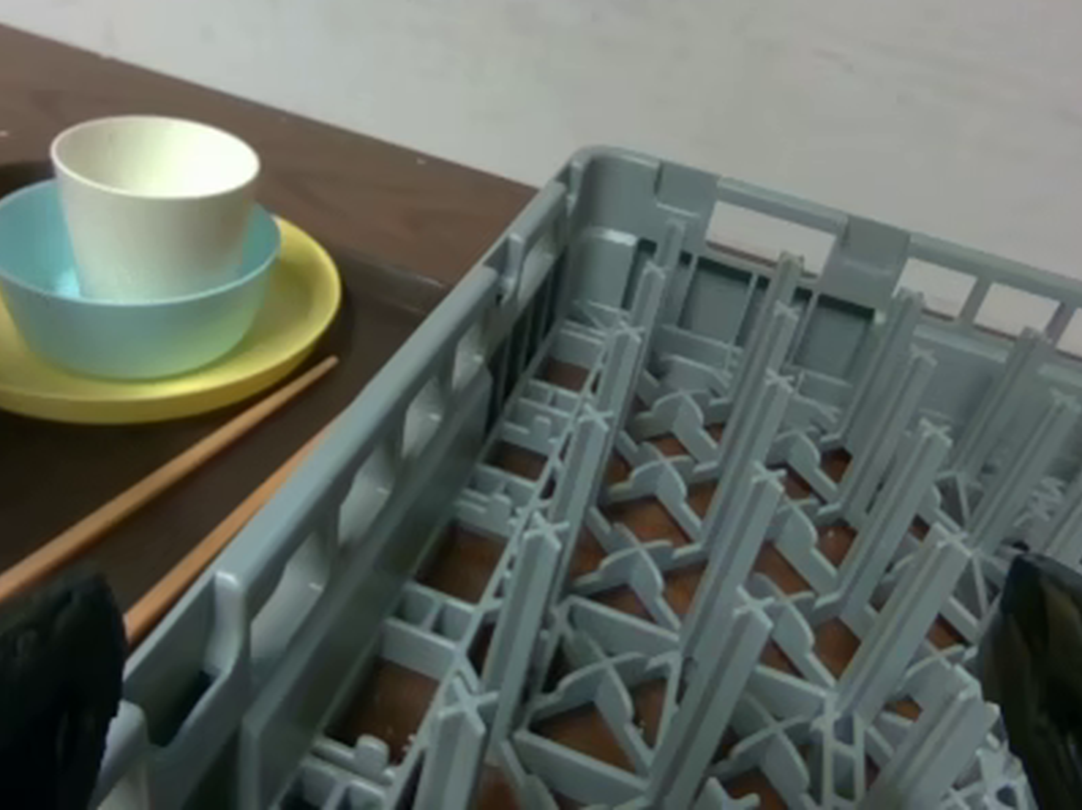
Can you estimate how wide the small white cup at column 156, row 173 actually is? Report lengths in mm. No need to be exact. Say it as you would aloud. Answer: Sixty-nine millimetres
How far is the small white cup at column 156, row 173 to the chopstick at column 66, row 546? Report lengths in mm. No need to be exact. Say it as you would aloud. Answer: One hundred fifty-eight millimetres
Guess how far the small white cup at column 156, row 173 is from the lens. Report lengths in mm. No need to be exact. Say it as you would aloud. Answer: Three hundred sixty-nine millimetres
